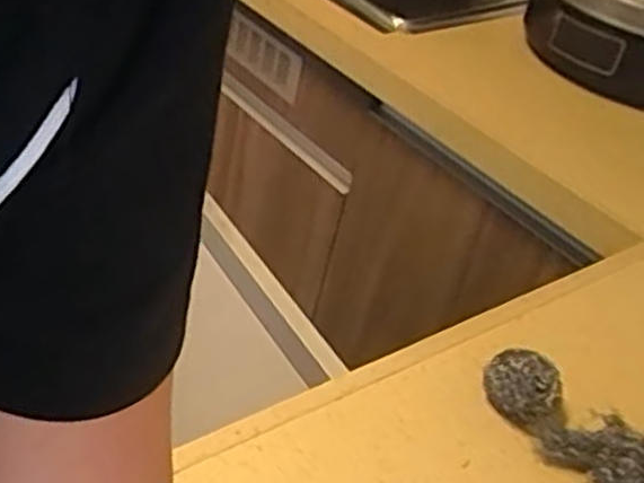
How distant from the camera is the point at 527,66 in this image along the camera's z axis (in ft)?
4.268

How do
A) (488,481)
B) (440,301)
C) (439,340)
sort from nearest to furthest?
(488,481)
(439,340)
(440,301)

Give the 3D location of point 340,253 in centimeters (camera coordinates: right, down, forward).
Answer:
(2.5, 1.8, 124.5)

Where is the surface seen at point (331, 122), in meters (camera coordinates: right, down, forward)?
(0.011, -0.171, 1.213)

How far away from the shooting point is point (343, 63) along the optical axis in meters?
1.112

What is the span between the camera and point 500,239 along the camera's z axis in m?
1.011

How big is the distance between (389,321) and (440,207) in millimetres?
196

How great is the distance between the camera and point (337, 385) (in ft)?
2.068

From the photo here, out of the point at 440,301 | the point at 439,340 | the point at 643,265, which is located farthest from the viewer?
the point at 440,301

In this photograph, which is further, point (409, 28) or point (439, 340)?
point (409, 28)

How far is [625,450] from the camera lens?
1.922ft

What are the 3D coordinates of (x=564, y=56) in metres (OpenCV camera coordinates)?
(0.298, -0.230, 1.099)

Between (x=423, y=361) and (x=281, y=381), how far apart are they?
0.228 m

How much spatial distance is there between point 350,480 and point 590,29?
2.367 ft

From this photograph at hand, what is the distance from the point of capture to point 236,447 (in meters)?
0.558

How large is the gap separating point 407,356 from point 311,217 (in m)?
0.620

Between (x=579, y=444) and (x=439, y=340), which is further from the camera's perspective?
(x=439, y=340)

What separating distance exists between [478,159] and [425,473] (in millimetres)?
492

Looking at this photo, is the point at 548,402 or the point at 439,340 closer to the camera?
the point at 548,402

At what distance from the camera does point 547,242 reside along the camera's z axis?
3.124 feet

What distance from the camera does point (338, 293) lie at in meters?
1.261

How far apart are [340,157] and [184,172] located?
0.999 m

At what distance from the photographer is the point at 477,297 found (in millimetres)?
1060
